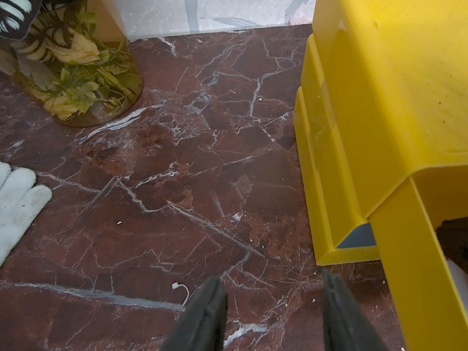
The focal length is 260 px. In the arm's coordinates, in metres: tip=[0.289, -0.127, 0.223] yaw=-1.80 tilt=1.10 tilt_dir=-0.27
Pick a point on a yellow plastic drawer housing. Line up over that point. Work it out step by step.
Yellow plastic drawer housing: at (427, 142)
Going straight down, the gripper lands at: (257, 323)
Error right in the image ~ 0.076 m
Error up in the image ~ 0.059 m
Image right, in the arm's axes = (cos(yaw), sin(yaw)) = (cos(-1.80), sin(-1.80)) = (-0.227, -0.974)
Image up, in the arm's axes = (-sin(yaw), cos(yaw)) = (0.974, -0.227)
Move = error right * image right + error up * image up = 0.076 * (-0.227, -0.974) + 0.059 * (0.974, -0.227) = (0.040, -0.087) m
New position = tip + move = (0.289, -0.127) + (0.040, -0.087) = (0.329, -0.214) m
Length of the move = sqrt(0.040**2 + (-0.087)**2) = 0.096 m
Lined up to begin with (within 0.02 m)? 0.096 >= 0.02, so no
